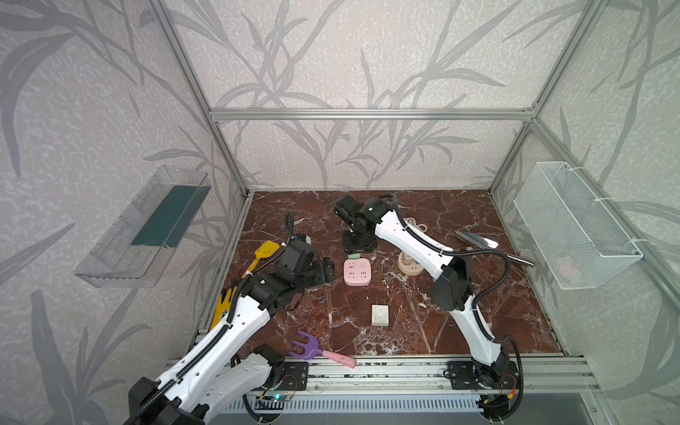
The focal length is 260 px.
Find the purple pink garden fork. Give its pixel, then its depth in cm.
(312, 351), 78.0 cm
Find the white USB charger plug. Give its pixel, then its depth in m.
(379, 314), 0.844 m
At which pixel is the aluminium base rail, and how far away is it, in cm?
(540, 377), 76.7 cm
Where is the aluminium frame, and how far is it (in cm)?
(539, 374), 76.9 cm
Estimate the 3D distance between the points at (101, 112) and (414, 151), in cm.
99.1
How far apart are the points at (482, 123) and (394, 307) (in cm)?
78.5
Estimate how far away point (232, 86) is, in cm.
90.5
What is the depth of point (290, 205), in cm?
118.5
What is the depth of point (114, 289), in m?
0.622
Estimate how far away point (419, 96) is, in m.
0.943
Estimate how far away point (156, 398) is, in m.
0.378
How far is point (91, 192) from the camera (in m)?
0.567
